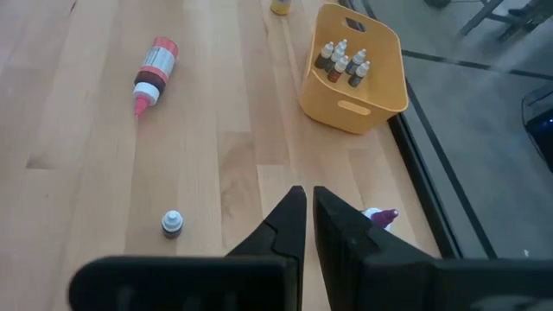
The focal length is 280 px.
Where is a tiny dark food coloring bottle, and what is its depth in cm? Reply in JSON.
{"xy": [171, 221], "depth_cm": 26.0}
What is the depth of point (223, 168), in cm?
33.9
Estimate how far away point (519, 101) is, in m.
2.459
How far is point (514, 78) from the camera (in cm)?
267.0
